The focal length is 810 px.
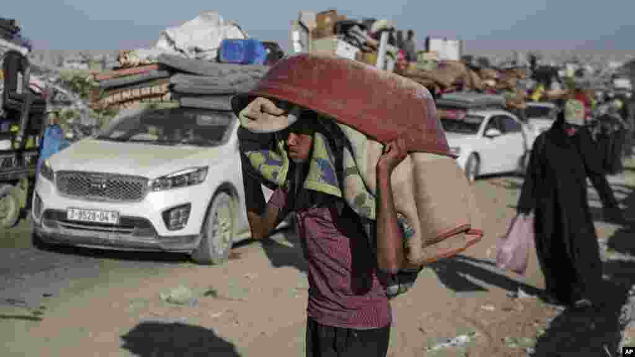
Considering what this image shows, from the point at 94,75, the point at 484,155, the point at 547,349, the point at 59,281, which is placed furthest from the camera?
the point at 484,155

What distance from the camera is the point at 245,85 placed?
9.13 metres

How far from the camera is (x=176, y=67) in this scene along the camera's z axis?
9.27 m

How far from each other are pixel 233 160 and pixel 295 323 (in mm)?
2789

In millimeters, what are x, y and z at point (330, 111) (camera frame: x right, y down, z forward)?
(46, -243, 2967)

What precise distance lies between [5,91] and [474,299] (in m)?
5.99

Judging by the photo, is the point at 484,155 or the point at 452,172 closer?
the point at 452,172

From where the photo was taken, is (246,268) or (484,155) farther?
(484,155)

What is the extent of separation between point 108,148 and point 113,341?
346 centimetres

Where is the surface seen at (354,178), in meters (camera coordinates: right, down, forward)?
(0.13, 0.00, 2.96)

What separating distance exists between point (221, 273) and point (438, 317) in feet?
7.55

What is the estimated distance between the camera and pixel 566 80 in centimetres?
3441

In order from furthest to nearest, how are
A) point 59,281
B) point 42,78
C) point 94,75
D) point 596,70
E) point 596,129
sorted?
point 596,70, point 596,129, point 42,78, point 94,75, point 59,281

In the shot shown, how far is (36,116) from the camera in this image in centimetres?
1061

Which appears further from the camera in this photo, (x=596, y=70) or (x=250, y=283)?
(x=596, y=70)

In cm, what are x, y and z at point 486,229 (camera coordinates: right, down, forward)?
(258, 77, 1241)

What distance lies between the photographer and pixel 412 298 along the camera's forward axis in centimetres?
766

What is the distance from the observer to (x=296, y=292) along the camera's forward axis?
7.55 metres

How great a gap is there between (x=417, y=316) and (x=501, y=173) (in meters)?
14.4

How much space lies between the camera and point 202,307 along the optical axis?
675 cm

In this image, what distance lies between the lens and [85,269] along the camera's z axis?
799 centimetres

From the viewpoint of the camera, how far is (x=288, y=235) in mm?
10586

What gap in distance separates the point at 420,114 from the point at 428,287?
5306 mm
